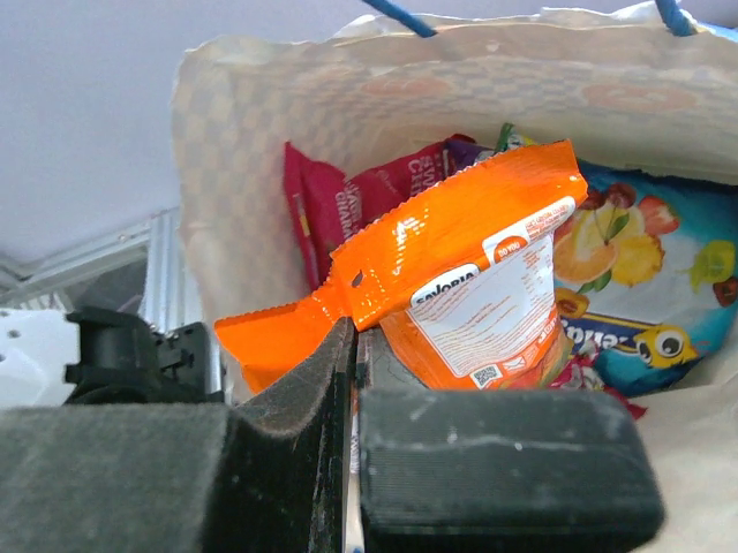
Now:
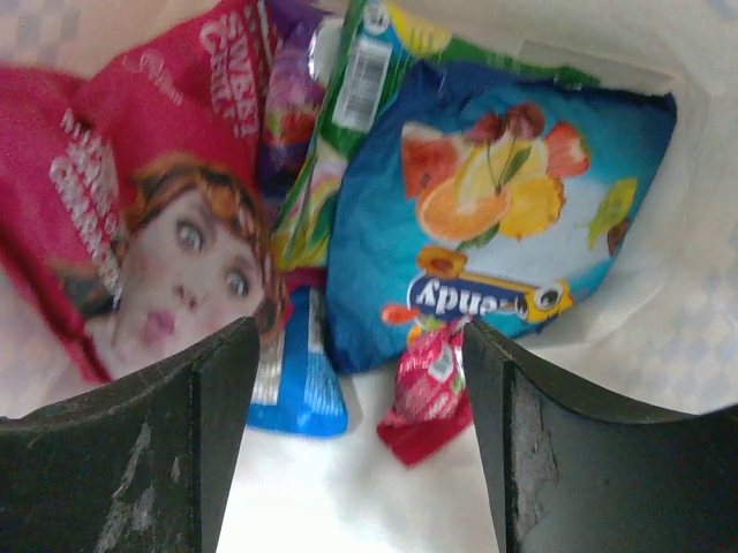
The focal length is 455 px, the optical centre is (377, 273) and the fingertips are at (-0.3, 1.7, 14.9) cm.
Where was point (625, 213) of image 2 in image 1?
[730, 273]
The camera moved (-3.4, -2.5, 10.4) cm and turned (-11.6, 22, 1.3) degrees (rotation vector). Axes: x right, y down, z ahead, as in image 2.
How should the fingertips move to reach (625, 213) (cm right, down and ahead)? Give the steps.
In image 1: (730, 273)
Lens distortion: small
Without the rotation = (730, 273) rotated by (11.6, -22, -1.3) degrees = (508, 182)
Shift in x = 508 − 625 = -117 px
Pixels from centre = 508 − 377 = 131 px
Depth = (focal length × move right − pixels from centre × move ahead) / shift = (455 × (-3.4) − 131 × 10.4) / (-117) = (-1547 − 1362.4) / (-117) = -2909.4 / (-117) = 24.9 cm
Right of the camera = (x − centre x) × depth / focal length = (625 − 377) × 24.9 / 455 = 13.6 cm
Down from the camera = (y − centre y) × depth / focal length = (213 − 273) × 24.9 / 455 = -3.3 cm
Offset = (right, down, depth) − fingertips = (13.6, -3.3, 24.9) − (-0.3, 1.7, 14.9) = (13.9, -5.0, 10.0) cm
If I closed now, would that point be between the fingertips? no
